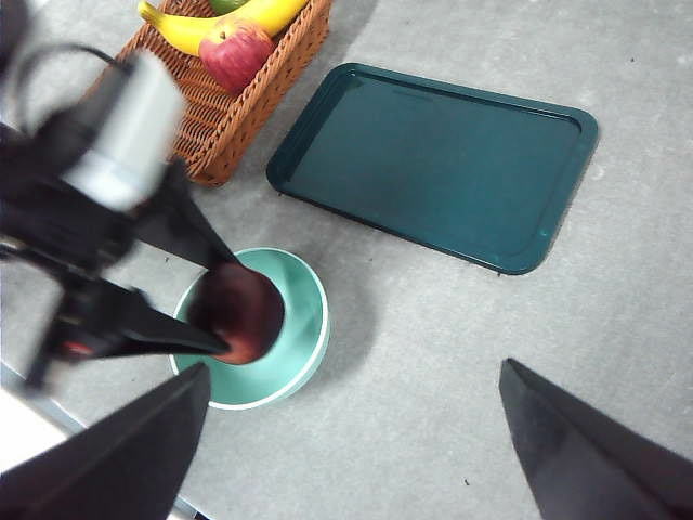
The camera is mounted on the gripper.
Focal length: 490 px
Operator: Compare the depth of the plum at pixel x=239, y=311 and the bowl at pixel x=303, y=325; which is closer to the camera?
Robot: The plum
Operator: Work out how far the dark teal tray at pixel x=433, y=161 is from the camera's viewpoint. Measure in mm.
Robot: 434mm
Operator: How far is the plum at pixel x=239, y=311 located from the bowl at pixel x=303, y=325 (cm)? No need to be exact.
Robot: 9cm
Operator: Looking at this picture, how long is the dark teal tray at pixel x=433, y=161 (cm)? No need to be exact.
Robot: 27cm
